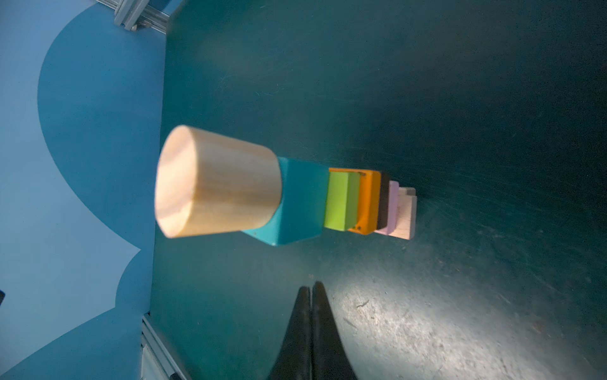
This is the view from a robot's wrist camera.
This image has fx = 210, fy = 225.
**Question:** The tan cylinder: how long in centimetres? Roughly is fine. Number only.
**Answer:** 4

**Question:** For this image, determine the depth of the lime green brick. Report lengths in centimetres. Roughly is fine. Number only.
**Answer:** 9

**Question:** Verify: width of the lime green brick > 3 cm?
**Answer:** Nope

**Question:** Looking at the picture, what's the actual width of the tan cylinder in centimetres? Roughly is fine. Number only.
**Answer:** 3

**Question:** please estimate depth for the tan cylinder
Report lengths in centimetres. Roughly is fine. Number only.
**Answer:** 6

